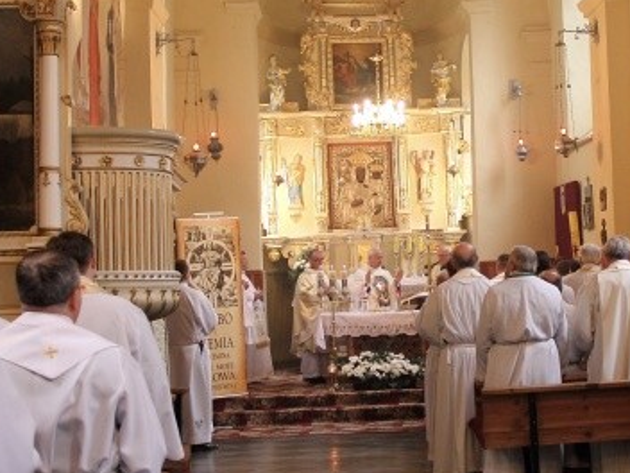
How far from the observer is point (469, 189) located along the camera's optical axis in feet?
65.0

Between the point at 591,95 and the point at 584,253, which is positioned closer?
the point at 584,253

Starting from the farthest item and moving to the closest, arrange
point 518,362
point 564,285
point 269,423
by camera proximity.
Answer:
point 269,423 > point 564,285 > point 518,362

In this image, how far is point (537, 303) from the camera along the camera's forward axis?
27.1 feet

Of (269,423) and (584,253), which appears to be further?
(269,423)

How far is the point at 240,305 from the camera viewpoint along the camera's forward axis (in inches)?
542

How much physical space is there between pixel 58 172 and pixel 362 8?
518 inches

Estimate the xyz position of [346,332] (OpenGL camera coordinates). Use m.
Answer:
(0.40, -1.21, -14.98)

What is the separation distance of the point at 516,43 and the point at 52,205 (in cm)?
1197

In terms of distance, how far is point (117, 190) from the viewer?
8853 mm

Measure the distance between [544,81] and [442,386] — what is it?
1102cm

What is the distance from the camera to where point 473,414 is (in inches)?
347

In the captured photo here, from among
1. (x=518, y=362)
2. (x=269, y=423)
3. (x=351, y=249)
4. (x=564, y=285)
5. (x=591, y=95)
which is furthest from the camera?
(x=351, y=249)

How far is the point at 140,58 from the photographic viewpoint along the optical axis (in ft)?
46.8

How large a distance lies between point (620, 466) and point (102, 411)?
5.36 m

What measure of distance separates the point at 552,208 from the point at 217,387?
25.0 ft

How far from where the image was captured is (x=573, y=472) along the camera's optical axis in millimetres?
8393

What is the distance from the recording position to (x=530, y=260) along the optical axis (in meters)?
8.23

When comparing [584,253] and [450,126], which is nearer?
[584,253]

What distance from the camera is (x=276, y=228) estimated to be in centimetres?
2029

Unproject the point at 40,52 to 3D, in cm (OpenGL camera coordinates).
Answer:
(-201, 135, -892)

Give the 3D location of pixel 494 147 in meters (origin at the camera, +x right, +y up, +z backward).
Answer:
(2.93, 1.45, -19.10)

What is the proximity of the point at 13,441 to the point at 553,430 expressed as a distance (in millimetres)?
5391
